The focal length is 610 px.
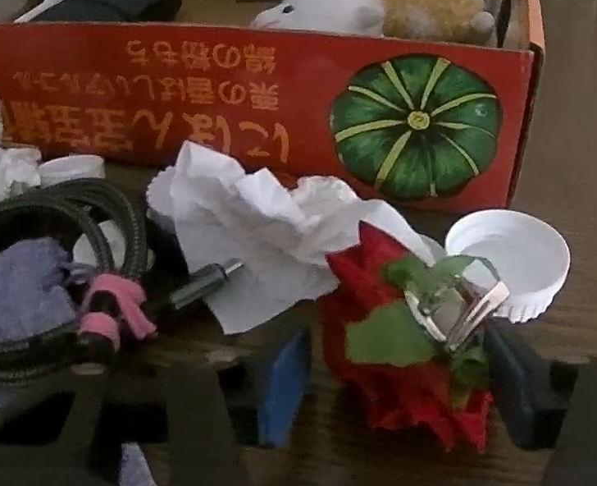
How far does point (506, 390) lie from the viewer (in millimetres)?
105

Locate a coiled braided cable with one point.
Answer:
[37, 276]

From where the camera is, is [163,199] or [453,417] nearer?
[453,417]

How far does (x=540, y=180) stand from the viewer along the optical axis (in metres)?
0.249

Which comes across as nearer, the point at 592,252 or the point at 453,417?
the point at 453,417

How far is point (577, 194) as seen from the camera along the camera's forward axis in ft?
0.785

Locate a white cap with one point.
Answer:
[508, 259]

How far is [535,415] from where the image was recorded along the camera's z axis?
89 mm

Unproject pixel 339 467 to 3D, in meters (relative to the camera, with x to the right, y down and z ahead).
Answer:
(0.010, 0.061, 0.159)

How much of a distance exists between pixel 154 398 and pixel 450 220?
0.162 meters

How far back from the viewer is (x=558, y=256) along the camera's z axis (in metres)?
0.189

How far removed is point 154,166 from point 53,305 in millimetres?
84

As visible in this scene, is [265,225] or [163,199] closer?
[265,225]

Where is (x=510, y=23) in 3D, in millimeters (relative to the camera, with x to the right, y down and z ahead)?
(96, -101, 256)

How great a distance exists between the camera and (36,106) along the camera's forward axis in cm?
24.8

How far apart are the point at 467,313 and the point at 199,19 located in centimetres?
34.3

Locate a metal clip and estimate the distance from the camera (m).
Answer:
[480,312], 0.124 m

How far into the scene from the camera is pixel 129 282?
0.609ft

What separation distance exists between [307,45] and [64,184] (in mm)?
111

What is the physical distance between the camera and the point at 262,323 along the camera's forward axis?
0.197m
